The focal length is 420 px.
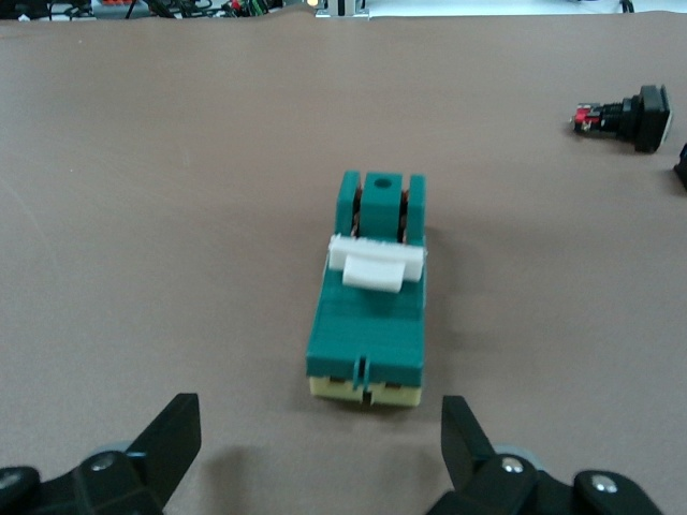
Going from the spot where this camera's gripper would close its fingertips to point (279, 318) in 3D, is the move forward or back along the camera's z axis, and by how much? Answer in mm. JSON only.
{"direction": "forward", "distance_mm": 37}

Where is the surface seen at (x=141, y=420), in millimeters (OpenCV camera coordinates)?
(-82, 63, 165)

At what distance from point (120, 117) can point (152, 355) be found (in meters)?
0.287

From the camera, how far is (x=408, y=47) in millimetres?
508

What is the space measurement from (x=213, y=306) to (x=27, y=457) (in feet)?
0.297

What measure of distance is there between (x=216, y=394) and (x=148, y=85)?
39.6 cm

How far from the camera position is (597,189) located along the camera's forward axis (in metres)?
0.276

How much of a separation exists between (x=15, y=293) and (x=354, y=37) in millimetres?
493

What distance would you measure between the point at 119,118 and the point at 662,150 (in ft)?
1.497

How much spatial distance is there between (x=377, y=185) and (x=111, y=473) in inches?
6.13

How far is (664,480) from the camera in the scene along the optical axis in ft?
0.472

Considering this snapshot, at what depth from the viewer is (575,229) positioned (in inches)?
9.69

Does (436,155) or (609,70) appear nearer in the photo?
(436,155)

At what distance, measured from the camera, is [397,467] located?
149 mm

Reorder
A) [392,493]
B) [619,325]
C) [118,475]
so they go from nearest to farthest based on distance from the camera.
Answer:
[118,475] < [392,493] < [619,325]

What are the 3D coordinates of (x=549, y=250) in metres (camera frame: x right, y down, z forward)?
(0.114, -0.007, 0.233)

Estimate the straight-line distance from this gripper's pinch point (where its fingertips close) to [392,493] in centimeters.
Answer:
3.8

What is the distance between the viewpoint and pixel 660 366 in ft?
0.579

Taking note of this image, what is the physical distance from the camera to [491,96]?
1.292ft

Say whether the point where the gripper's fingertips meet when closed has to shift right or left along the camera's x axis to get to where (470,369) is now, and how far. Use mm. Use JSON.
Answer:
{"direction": "right", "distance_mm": 63}

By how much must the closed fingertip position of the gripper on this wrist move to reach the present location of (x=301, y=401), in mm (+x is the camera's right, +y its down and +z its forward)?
(-8, -6, 4)

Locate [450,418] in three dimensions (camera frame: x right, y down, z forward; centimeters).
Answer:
(3.4, 5.1, 13.6)

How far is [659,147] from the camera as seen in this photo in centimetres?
31.6

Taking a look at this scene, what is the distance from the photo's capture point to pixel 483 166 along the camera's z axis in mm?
301

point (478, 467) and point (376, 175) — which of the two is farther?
point (376, 175)

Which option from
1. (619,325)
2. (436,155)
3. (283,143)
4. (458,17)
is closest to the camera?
(619,325)

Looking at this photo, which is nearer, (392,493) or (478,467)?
(478,467)
